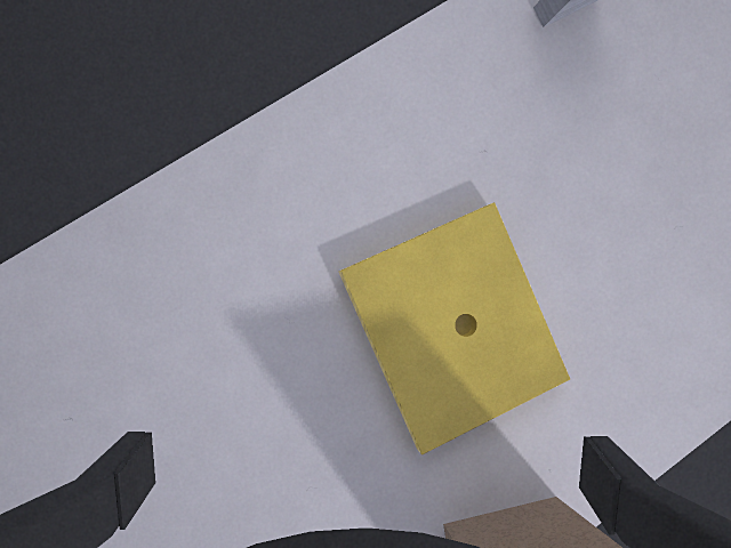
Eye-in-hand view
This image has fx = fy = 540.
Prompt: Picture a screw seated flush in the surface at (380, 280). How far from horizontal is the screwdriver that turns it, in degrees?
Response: 90

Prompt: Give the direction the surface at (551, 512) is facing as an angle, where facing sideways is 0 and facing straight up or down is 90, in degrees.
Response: 0

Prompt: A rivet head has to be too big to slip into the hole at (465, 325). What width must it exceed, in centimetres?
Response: 1.1

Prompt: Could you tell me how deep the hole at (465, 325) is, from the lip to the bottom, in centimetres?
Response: 0.7

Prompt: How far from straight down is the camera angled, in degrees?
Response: 9

